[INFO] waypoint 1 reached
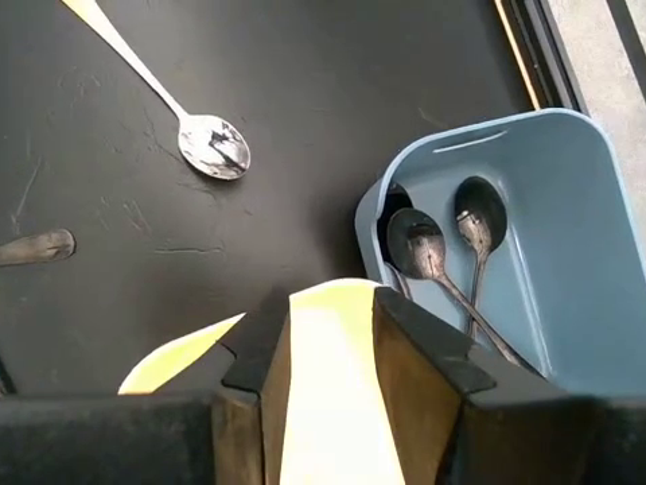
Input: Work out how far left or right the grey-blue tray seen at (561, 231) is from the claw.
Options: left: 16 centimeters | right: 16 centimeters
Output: right: 16 centimeters
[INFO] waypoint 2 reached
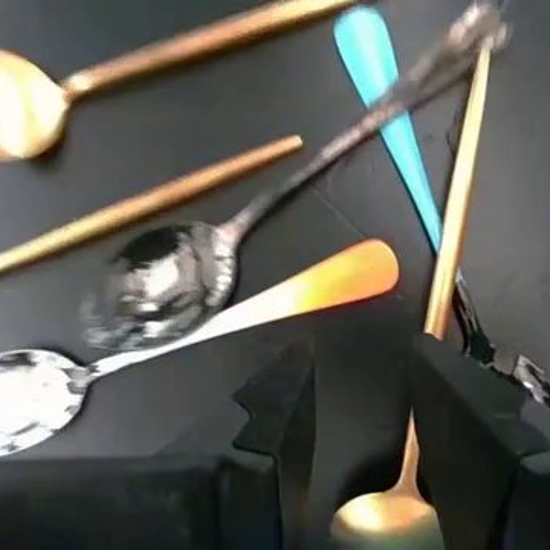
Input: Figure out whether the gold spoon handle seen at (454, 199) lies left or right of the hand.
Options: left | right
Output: right
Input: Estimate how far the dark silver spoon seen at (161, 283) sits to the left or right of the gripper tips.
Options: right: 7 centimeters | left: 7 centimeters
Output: left: 7 centimeters
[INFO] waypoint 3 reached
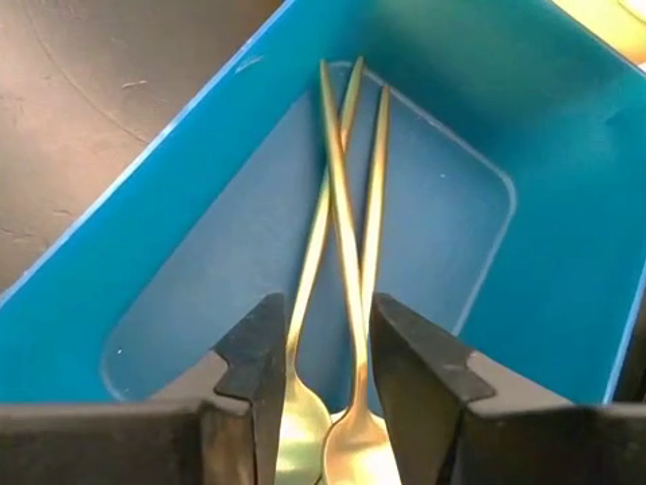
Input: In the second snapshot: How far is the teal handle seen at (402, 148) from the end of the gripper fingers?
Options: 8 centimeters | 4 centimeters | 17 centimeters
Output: 8 centimeters
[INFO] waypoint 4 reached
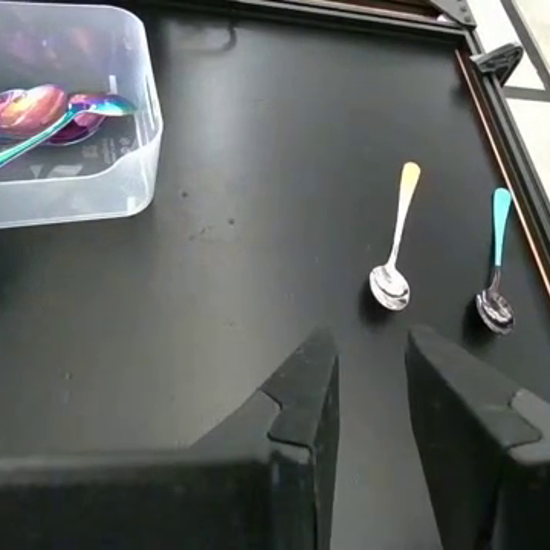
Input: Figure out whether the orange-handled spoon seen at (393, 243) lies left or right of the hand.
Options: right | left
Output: right
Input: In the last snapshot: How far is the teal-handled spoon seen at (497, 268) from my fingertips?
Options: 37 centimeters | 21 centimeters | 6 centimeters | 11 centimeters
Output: 37 centimeters
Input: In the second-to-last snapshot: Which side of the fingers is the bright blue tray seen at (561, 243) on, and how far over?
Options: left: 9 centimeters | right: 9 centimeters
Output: right: 9 centimeters
